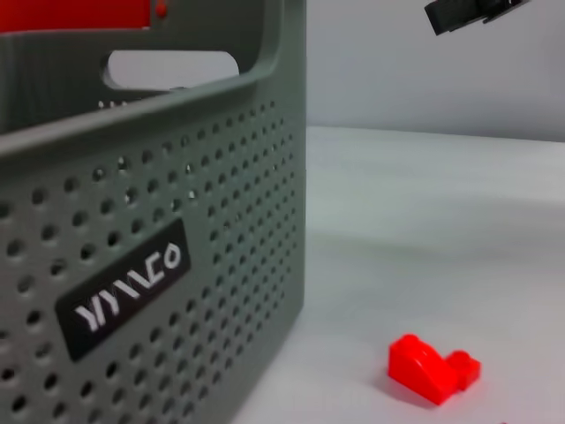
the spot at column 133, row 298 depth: 17.5 centimetres
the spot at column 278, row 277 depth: 27.8 centimetres
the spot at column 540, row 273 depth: 37.9 centimetres
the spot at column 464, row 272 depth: 38.6 centimetres
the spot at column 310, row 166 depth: 64.6 centimetres
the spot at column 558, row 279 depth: 37.0 centimetres
